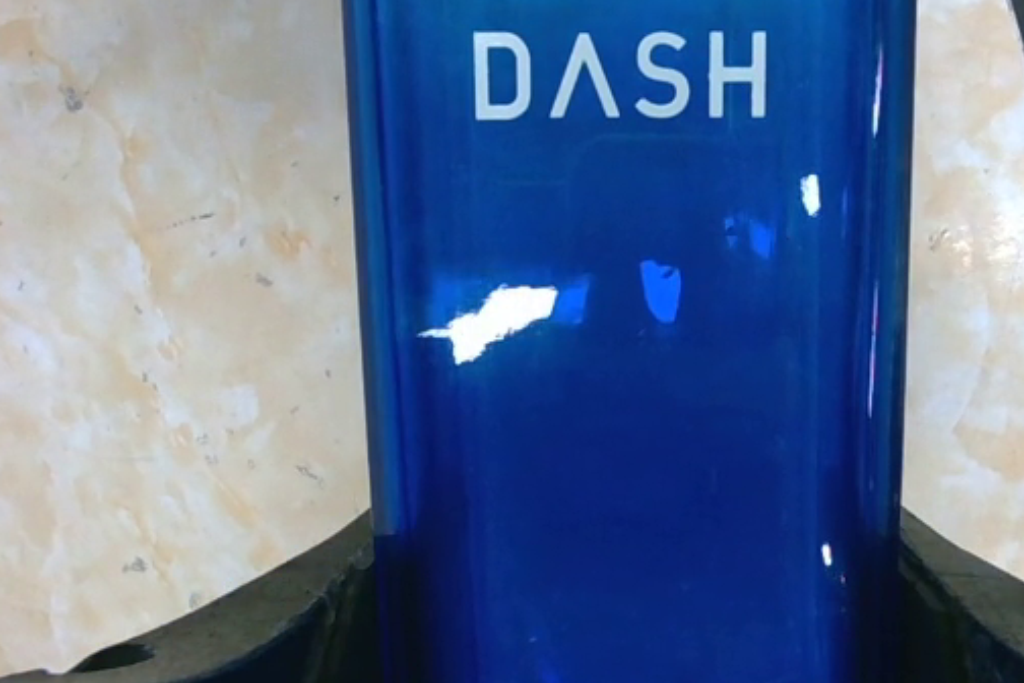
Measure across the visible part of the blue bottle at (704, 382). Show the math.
True span ≈ 5.7 cm
Opposite edges: (366, 382), (901, 382)
Span in the image = 901 − 366 = 535 px
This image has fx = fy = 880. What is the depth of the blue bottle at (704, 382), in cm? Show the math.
Depth = focal length × true span / span in the image = 880 × 5.7 / 535 = 9.4 cm
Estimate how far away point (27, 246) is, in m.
0.289
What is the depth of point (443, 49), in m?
0.086
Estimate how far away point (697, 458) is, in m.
0.093
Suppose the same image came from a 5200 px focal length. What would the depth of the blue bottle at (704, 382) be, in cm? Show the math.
Depth = focal length × true span / span in the image = 5200 × 5.7 / 535 = 55.4 cm
